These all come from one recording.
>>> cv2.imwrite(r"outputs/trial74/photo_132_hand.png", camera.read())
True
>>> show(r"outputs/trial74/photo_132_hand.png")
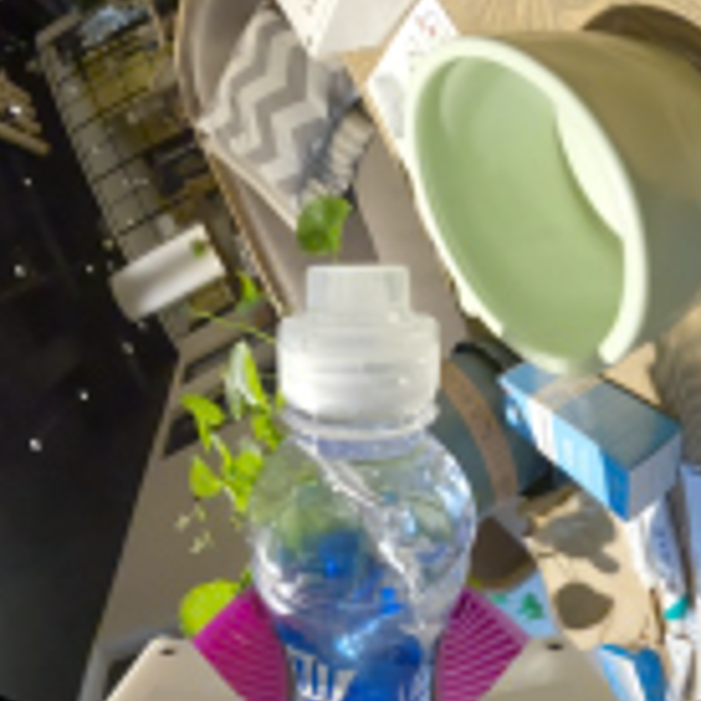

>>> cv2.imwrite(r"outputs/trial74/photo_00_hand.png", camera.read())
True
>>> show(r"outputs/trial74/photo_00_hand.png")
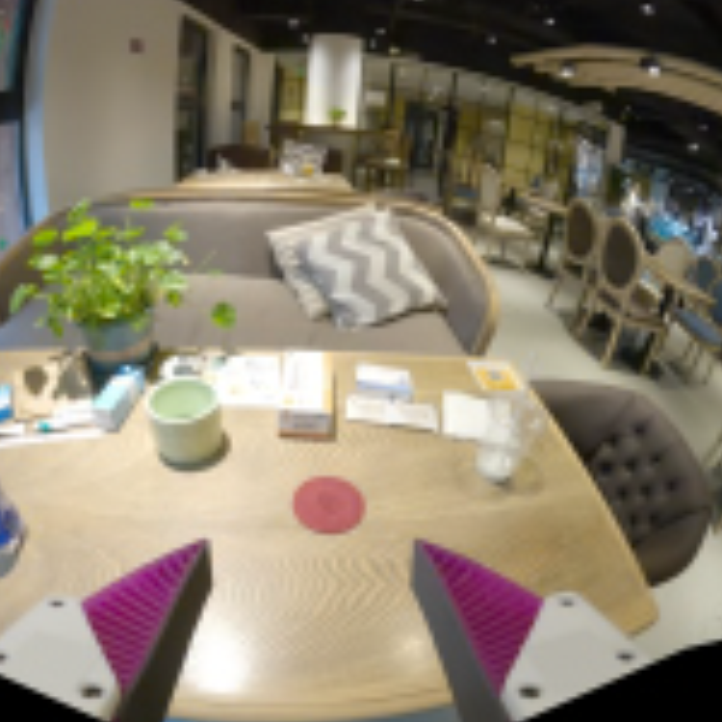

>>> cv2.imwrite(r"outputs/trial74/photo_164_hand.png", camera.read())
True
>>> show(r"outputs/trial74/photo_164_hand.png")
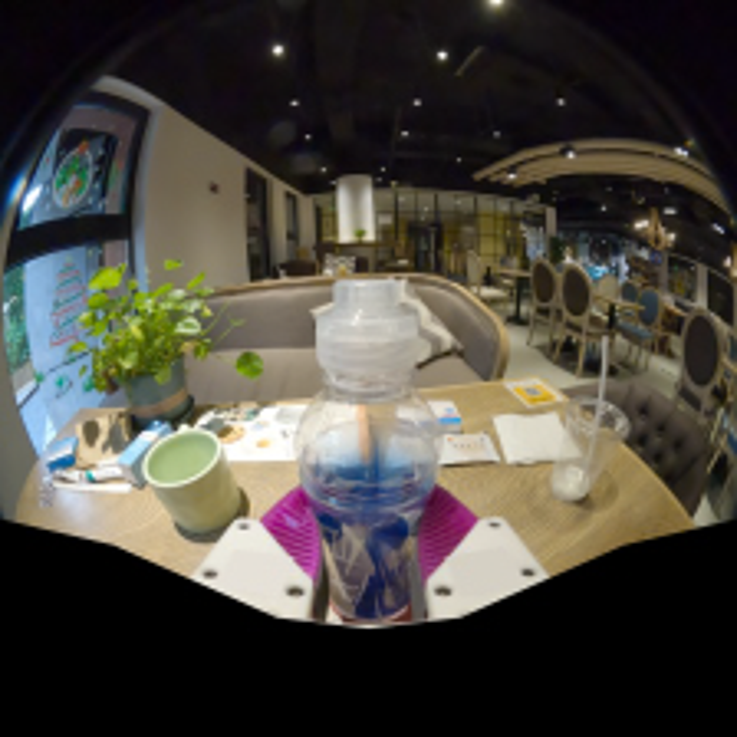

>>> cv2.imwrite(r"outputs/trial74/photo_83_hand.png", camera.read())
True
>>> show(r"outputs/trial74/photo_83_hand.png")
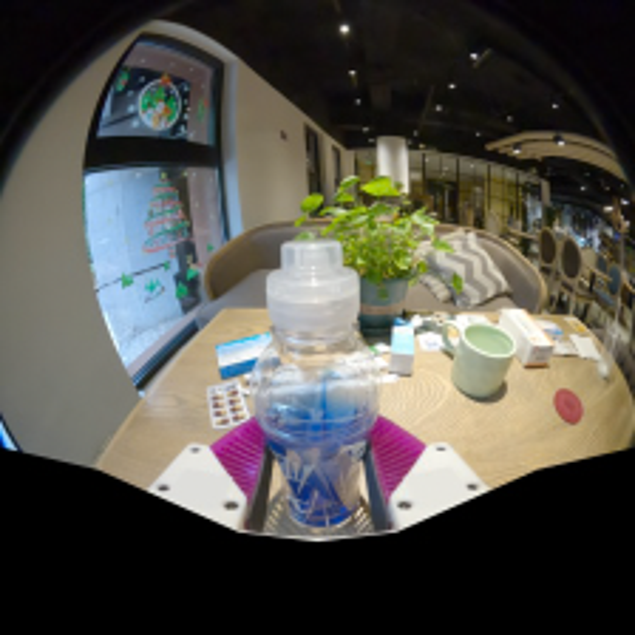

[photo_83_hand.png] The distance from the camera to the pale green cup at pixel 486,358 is 27.5 cm.
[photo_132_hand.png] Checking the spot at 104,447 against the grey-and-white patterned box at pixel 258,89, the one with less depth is the grey-and-white patterned box at pixel 258,89.
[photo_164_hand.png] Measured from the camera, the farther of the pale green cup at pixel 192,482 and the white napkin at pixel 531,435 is the white napkin.
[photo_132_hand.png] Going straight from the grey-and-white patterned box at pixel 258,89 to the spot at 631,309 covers 107.4 cm.
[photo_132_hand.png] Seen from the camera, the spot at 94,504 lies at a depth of 258.8 cm.
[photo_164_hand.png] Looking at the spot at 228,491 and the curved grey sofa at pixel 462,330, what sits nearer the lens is the spot at 228,491.
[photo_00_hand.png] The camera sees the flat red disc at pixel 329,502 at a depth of 50.3 cm.
